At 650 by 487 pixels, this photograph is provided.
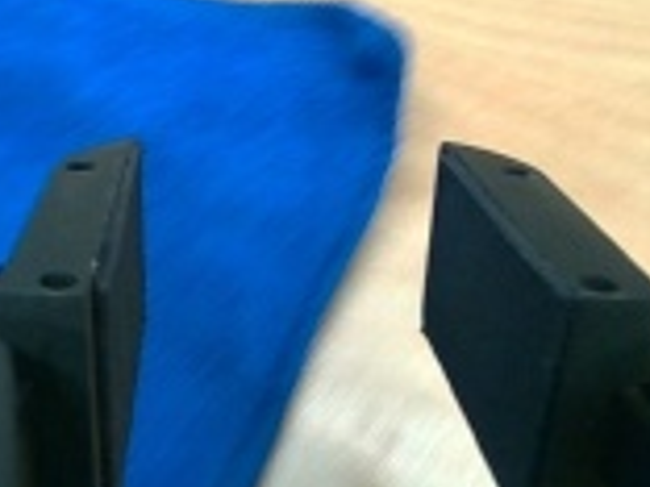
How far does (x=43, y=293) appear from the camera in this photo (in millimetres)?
72

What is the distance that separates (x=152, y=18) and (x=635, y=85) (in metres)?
0.093

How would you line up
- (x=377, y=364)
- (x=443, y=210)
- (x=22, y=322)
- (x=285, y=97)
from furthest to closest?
(x=285, y=97) → (x=377, y=364) → (x=443, y=210) → (x=22, y=322)

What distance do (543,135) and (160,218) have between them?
2.77 inches

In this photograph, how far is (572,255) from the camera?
0.266ft

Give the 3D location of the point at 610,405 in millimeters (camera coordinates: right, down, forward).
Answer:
(23, 13, 78)

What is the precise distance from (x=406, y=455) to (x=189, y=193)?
0.181 feet

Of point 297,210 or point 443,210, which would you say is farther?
point 297,210

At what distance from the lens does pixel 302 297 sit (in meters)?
0.143

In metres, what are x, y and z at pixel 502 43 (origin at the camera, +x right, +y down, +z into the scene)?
(0.034, -0.039, 0.180)

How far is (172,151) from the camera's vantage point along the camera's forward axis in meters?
0.157

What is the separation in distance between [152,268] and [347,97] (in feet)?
0.161

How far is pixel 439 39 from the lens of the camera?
179 mm

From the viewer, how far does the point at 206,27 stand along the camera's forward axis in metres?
0.173

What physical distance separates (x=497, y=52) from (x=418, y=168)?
0.034 meters

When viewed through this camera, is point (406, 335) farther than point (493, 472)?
Yes

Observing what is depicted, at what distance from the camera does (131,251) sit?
3.58 inches

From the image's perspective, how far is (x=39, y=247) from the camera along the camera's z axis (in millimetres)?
79

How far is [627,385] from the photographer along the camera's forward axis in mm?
78

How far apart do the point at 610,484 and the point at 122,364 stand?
0.141 ft

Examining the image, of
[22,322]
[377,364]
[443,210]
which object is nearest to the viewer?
[22,322]

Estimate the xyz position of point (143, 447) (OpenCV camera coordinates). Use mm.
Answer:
(-26, 29, 128)
